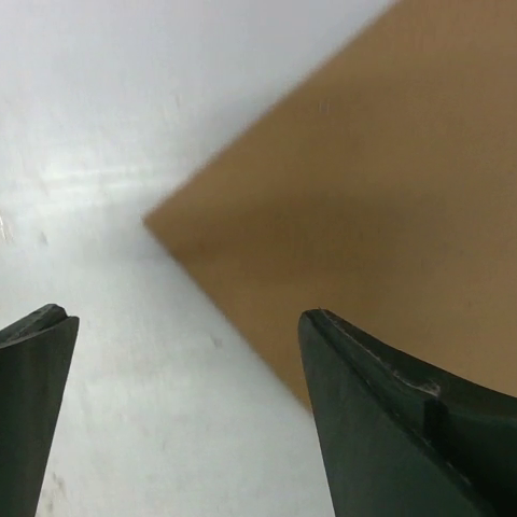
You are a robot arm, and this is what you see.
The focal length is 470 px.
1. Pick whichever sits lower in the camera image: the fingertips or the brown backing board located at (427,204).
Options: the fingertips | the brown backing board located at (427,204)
the fingertips
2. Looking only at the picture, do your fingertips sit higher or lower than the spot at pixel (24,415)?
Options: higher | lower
higher
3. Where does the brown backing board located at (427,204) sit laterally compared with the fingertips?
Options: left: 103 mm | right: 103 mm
right: 103 mm
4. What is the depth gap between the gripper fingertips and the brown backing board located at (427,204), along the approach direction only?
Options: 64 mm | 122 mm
64 mm
